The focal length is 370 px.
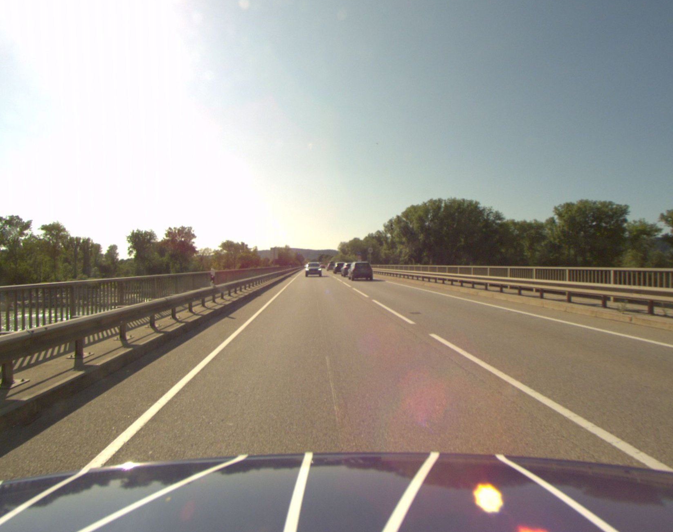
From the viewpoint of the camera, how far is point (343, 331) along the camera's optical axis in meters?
8.93

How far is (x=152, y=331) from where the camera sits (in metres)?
7.94

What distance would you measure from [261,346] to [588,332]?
7.03m

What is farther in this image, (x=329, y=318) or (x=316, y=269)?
(x=316, y=269)

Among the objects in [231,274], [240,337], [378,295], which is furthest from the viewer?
[231,274]

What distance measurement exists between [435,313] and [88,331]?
31.1 ft

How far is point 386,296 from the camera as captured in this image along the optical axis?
17511 mm

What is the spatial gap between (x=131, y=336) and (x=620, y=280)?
42.6 feet

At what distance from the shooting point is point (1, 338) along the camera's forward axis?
17.2 ft

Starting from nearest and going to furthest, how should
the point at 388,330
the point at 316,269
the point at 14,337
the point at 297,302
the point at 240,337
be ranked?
1. the point at 14,337
2. the point at 240,337
3. the point at 388,330
4. the point at 297,302
5. the point at 316,269

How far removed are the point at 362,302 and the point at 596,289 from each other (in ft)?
25.2

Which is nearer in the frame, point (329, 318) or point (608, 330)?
point (608, 330)

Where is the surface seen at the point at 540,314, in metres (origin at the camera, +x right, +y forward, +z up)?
(5.78, 11.13, -1.39)

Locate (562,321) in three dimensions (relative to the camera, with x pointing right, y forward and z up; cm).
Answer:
(564, 982, -141)

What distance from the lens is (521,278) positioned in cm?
1625

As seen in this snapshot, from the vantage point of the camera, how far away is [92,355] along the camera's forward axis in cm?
600

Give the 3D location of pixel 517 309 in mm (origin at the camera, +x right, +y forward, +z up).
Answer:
(5722, 12345, -1405)

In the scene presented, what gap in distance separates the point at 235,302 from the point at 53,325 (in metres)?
8.16

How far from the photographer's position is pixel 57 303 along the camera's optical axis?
6.45 metres

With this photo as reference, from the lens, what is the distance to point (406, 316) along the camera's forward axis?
1138 cm

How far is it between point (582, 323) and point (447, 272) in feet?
49.6

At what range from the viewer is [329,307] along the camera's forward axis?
45.7 feet

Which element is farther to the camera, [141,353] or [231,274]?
[231,274]
